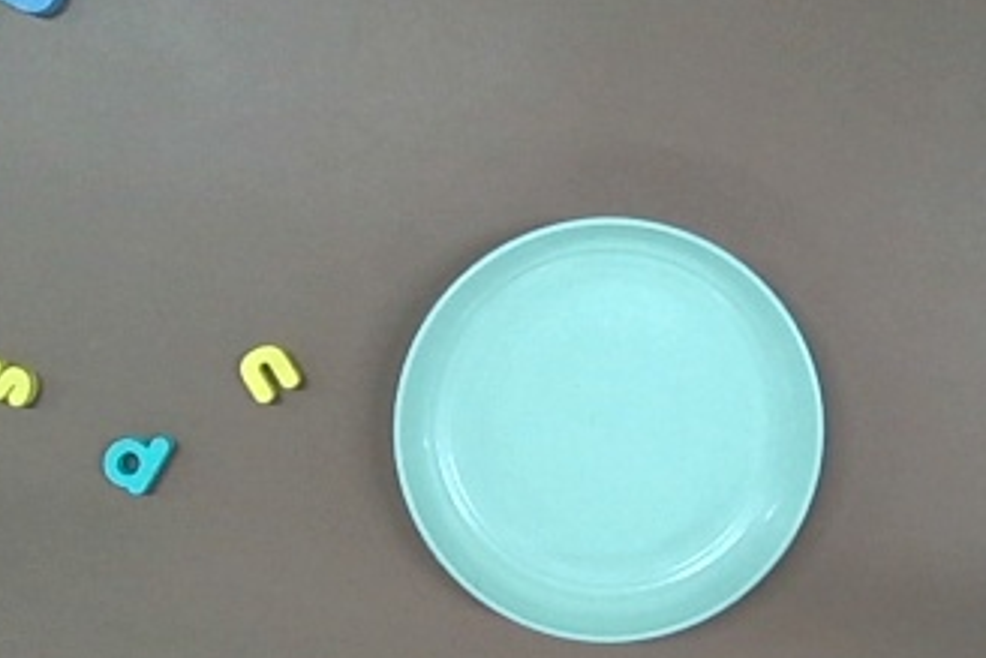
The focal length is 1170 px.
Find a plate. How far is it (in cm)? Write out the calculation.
Pixel: (611, 392)
Edge pixels: (395, 431), (822, 431)
Apparent size = 822 − 395 = 427 px
Actual size ≈ 19.9 cm
Distance from the camera = focal length × actual size / apparent size = 1170 × 19.9 / 427 = 54.5 cm
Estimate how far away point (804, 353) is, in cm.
53.4
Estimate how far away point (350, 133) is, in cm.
54.4
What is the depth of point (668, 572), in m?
0.57
